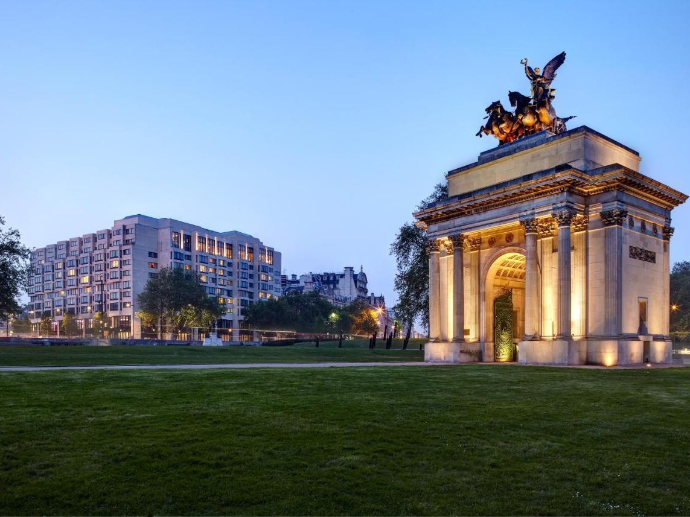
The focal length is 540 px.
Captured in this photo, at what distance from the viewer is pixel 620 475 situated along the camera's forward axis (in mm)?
8961

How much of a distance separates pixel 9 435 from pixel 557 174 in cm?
3081

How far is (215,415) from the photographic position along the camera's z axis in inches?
481

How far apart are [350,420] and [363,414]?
0.77 metres

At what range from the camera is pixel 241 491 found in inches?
315

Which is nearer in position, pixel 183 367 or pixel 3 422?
pixel 3 422

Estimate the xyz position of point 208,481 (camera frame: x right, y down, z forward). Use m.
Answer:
(-2.12, 3.47, 8.32)

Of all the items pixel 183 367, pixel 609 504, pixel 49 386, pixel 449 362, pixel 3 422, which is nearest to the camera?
pixel 609 504

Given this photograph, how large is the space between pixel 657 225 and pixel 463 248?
12636 mm

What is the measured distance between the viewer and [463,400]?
49.4 feet

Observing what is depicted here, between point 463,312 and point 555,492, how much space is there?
1285 inches

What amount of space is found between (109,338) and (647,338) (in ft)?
207

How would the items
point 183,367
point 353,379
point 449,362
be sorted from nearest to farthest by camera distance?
1. point 353,379
2. point 183,367
3. point 449,362

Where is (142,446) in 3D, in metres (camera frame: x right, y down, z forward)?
(-3.69, 3.44, 9.72)

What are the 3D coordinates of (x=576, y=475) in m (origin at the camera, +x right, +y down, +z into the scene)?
(3.82, 3.58, 8.99)

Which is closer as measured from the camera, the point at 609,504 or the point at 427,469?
the point at 609,504

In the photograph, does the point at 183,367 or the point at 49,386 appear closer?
the point at 49,386

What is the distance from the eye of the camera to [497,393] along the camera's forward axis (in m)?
16.7

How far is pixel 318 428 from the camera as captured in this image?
1133 centimetres

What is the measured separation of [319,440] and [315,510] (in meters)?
3.08

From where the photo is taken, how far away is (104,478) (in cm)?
832

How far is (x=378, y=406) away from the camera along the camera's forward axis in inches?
545

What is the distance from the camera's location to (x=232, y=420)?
38.7ft
